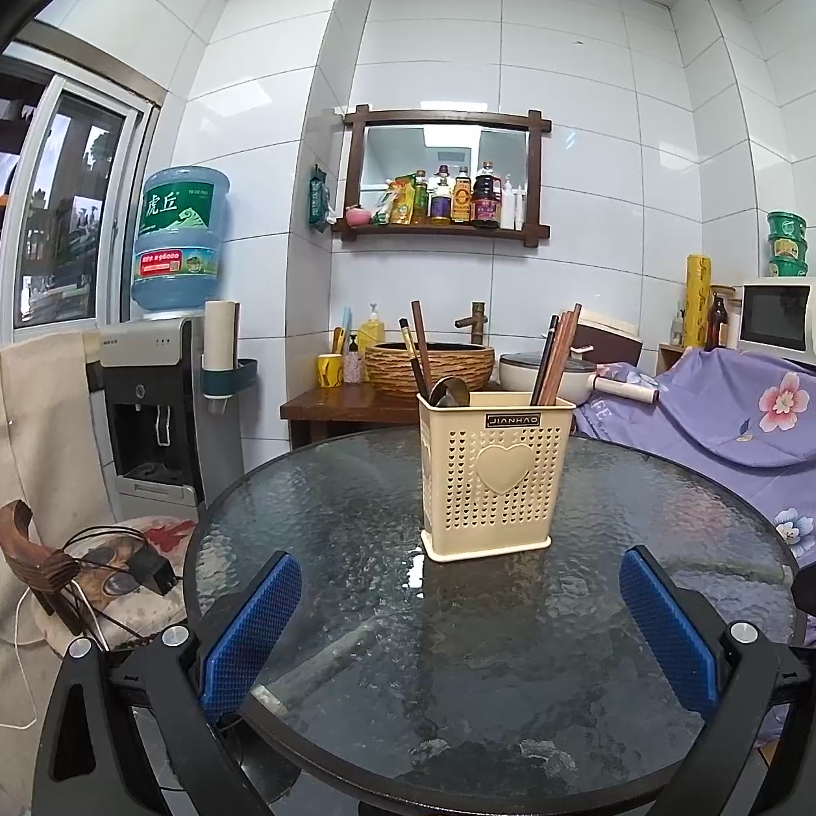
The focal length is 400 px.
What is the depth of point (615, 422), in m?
1.00
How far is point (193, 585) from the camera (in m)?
0.29
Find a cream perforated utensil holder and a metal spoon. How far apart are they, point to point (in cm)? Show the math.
Cream perforated utensil holder: at (493, 455), depth ≈ 35.8 cm
Metal spoon: at (449, 391), depth ≈ 38.6 cm
Difference across the image ≈ 7.3 cm
Depth difference = 38.6 - 35.8 = 2.8 cm
Total distance = √(difference across the image² + depth difference²) = √(7.3² + 2.8²) = 7.8 cm
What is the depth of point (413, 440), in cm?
75.7
